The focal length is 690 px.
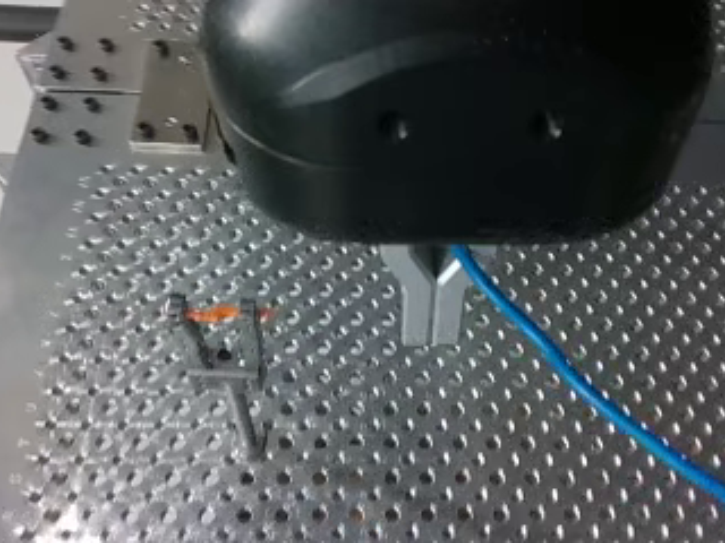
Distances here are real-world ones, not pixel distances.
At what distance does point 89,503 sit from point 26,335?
0.110 m

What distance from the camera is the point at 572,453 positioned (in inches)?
15.54

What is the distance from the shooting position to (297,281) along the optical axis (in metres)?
0.441

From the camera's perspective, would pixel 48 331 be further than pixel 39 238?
No

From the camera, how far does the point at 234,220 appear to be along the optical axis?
461 millimetres

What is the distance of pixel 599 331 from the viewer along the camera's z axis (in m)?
0.434

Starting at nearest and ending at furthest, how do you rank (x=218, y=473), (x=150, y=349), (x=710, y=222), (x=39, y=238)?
(x=218, y=473), (x=150, y=349), (x=39, y=238), (x=710, y=222)

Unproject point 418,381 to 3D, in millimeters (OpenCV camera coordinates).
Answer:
(34, 67, 415)

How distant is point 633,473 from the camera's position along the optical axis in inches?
15.45

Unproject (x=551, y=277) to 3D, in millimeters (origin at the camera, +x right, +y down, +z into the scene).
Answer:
(125, 4, 453)

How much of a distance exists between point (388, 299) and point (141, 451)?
17.0 cm

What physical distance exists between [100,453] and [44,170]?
204mm

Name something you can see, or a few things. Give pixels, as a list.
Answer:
- clip [225, 340]
- blue cable [585, 392]

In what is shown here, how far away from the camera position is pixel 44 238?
17.61 inches

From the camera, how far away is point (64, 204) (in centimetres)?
46.1

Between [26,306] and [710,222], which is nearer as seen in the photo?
[26,306]

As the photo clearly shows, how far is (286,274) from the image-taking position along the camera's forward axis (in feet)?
1.456

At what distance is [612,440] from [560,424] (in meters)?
0.031
